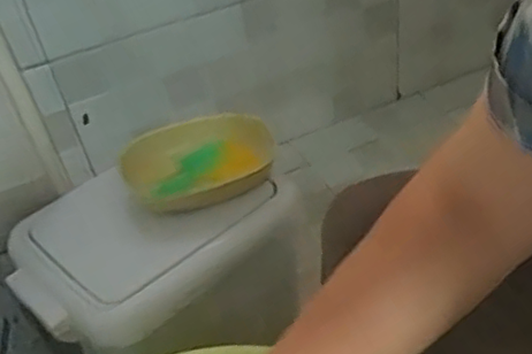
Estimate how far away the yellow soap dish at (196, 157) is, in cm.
66.2
